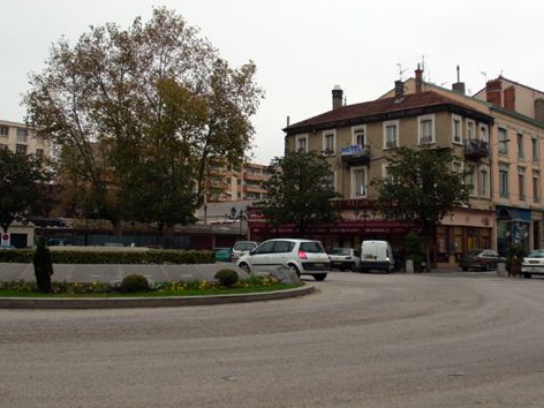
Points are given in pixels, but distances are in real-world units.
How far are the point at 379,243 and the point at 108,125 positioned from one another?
60.1 ft

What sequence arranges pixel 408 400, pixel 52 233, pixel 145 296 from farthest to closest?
pixel 52 233
pixel 145 296
pixel 408 400

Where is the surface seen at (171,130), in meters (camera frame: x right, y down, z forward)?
(-6.17, -4.49, 40.51)

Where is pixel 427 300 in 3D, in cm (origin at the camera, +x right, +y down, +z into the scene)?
(412, 255, 1765)

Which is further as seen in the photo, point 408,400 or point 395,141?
point 395,141

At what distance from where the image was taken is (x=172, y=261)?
67.5 ft

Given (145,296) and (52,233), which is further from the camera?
(52,233)

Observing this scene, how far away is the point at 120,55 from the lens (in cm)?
4129

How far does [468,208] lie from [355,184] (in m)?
8.82

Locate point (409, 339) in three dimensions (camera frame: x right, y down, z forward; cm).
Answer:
(216, 212, 1046)

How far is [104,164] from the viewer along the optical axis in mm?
45596

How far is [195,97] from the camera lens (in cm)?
4109

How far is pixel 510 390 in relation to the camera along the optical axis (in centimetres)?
684

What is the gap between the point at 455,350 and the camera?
9349 millimetres

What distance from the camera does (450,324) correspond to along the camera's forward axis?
40.9 ft

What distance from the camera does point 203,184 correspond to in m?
45.2

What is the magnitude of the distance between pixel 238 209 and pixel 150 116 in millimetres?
38625

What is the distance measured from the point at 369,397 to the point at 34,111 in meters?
38.7

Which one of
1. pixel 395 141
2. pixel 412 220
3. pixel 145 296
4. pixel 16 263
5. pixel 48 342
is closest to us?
pixel 48 342

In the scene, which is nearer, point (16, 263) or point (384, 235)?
point (16, 263)

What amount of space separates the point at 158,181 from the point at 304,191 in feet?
37.9

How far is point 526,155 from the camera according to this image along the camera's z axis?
54.7 m

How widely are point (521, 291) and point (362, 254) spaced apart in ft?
52.1
